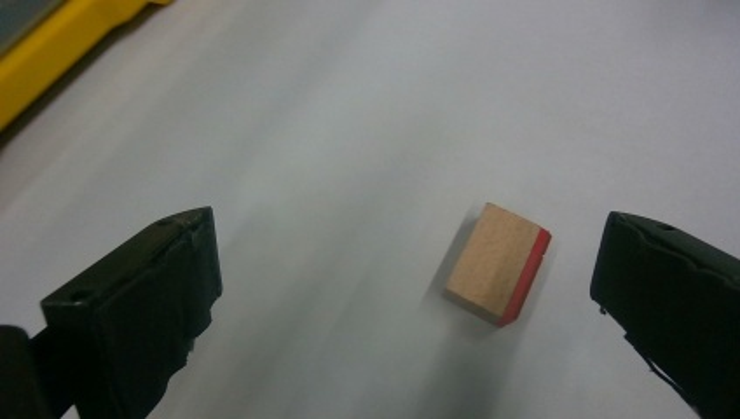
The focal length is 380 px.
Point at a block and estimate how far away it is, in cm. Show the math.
Location: (489, 283)
Edges: (464, 248), (531, 282)
Span in the image = √((531 − 464)² + (282 − 248)²) = 75 px
Real span ≈ 2.4 cm
Distance from the camera = focal length × real span / span in the image = 380 × 2.4 / 75 = 12.2 cm
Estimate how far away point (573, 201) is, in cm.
14.8
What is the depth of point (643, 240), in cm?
7.4
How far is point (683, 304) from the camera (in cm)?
6.7
